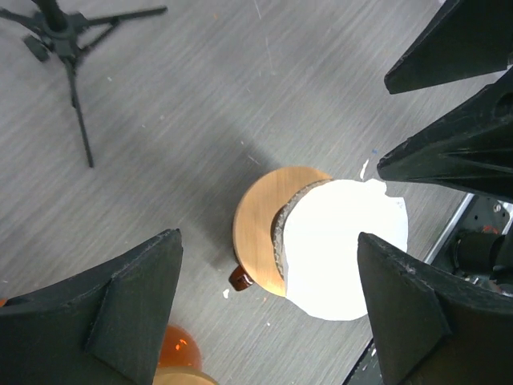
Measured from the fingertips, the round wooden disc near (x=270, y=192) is 161 millimeters away.
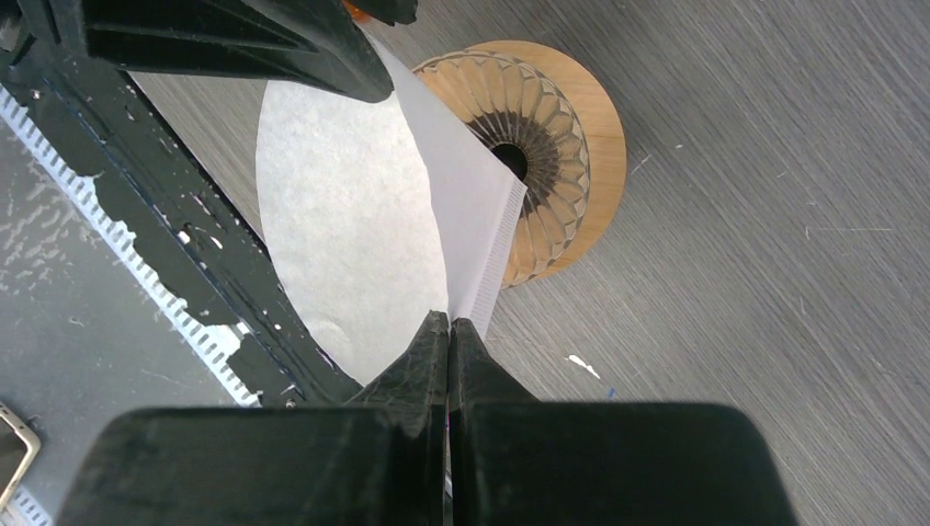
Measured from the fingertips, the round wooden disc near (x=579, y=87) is 139 millimeters away.
